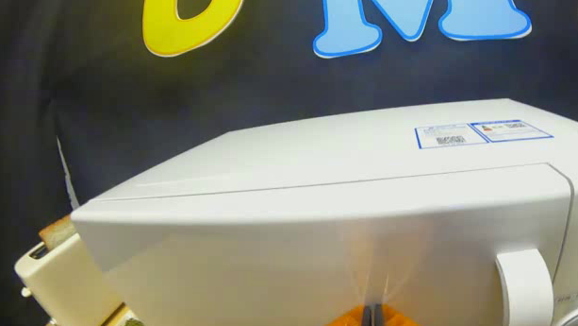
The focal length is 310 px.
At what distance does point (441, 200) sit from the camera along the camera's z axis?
96 millimetres

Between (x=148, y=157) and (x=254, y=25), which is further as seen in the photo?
(x=148, y=157)

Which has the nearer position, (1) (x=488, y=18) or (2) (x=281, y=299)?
(2) (x=281, y=299)

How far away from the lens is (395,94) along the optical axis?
1.461ft

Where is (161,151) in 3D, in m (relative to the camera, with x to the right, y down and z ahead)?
(-0.279, -0.032, 0.631)

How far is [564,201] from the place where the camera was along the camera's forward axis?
0.08 metres

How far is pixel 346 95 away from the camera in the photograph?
477 mm

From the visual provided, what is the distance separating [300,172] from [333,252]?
0.06 m

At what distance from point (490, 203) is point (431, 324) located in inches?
3.16

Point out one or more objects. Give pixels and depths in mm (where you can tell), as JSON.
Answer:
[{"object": "cream toaster", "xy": [63, 286]}, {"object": "microwave", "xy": [374, 248], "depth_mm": 109}]

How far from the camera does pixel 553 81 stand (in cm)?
32.7

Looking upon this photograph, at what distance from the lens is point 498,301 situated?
102 millimetres

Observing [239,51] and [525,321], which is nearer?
[525,321]

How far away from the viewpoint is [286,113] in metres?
0.52

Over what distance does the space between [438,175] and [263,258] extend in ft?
0.28

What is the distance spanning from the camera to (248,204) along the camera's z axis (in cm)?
13.2

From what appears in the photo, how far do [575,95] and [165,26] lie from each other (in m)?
0.77

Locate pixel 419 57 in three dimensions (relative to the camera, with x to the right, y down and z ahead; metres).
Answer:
(0.184, -0.188, 0.413)
